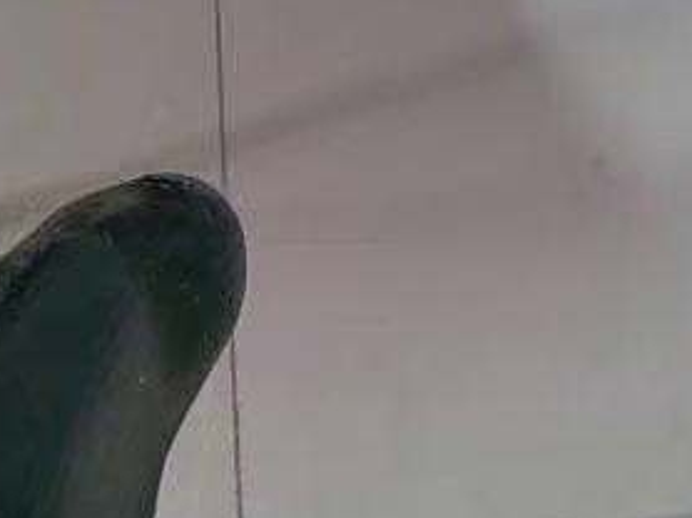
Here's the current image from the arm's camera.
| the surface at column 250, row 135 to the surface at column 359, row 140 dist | 96 mm |
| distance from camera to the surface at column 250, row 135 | 889 mm |
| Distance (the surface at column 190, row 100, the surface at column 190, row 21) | 90 mm |
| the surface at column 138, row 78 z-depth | 909 mm |
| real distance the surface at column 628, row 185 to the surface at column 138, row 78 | 448 mm |
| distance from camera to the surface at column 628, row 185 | 882 mm |
